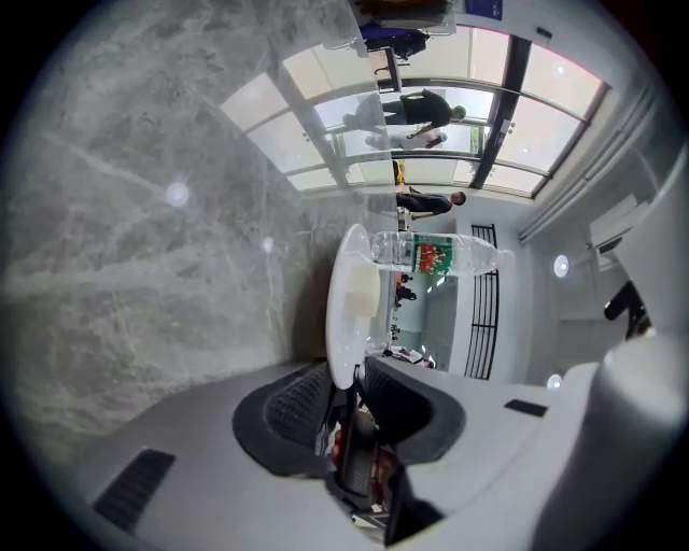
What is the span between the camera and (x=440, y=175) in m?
3.673

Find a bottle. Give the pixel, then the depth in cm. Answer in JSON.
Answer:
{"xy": [437, 253], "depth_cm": 23.0}

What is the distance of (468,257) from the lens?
21.8 cm

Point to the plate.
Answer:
(348, 301)

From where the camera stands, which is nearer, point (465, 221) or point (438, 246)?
point (438, 246)

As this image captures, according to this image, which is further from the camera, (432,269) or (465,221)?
(465,221)

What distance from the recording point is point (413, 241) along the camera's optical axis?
0.806 ft

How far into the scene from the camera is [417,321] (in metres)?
5.927

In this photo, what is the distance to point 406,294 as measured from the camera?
3847 mm

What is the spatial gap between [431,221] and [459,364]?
473.4cm

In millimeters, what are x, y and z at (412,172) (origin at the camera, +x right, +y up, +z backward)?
(1778, 2784, -3801)

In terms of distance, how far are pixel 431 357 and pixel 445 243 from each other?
22.445ft

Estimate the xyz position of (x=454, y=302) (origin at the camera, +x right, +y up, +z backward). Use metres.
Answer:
(3.338, -0.864, -4.472)

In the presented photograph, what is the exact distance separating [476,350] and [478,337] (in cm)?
40.0

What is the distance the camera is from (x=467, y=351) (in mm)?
3946

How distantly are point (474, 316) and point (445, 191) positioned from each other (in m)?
3.789

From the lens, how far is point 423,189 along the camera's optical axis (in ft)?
13.161

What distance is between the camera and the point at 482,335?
3897 mm

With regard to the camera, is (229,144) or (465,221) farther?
(465,221)
